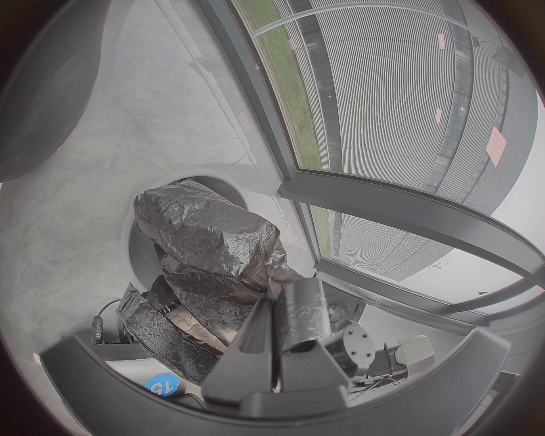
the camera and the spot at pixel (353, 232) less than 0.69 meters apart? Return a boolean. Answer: False
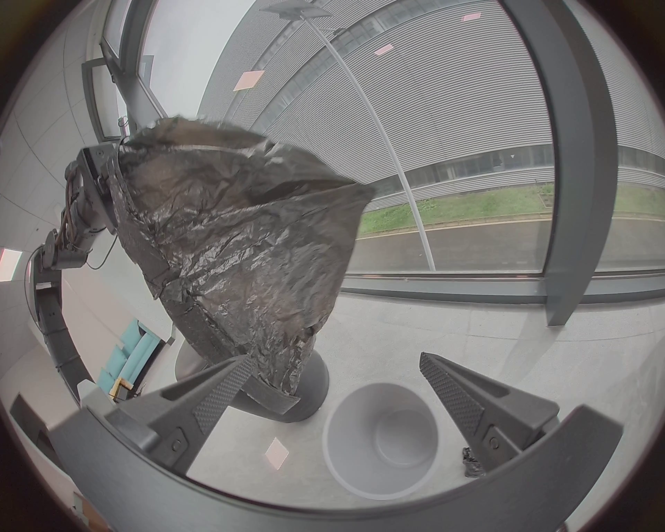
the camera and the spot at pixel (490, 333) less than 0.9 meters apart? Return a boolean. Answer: True
